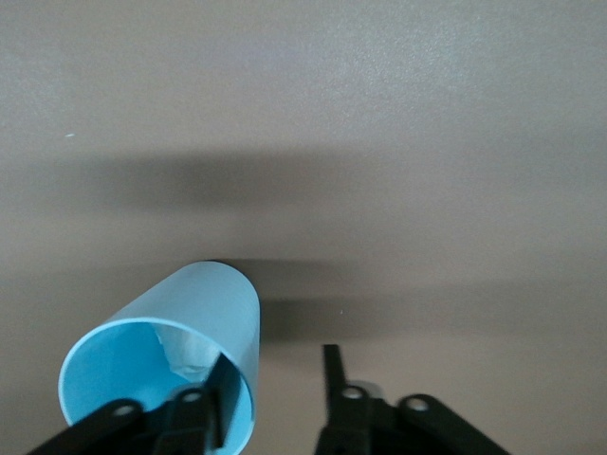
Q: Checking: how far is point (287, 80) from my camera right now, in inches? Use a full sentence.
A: In this image, the depth of point (287, 80) is roughly 7.1 in.
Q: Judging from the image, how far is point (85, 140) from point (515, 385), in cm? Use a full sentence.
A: From point (85, 140) to point (515, 385) it is 28.9 cm.
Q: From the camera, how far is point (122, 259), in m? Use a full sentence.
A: In camera coordinates, point (122, 259) has a depth of 0.212 m.
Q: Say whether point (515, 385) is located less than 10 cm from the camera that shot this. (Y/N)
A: N.
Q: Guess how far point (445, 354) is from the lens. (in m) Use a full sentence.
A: Point (445, 354) has a depth from the camera of 0.223 m.
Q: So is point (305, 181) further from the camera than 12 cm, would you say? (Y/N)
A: Y.
